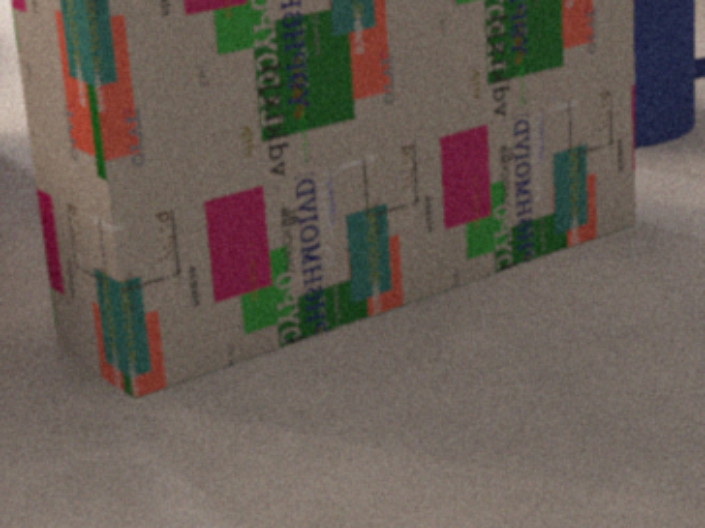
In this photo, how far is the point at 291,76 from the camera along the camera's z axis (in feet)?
1.638

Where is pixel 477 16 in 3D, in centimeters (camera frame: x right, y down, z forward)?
(4.1, -8.2, 53.6)

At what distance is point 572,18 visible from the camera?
0.561 meters

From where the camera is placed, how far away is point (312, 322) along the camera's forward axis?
0.529 m

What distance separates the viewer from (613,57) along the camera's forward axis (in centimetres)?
57.7

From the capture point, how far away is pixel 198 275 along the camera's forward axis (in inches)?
19.64

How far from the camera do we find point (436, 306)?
548 millimetres

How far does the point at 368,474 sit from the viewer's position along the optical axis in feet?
1.453

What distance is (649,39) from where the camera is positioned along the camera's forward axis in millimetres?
682

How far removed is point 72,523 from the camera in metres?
0.432
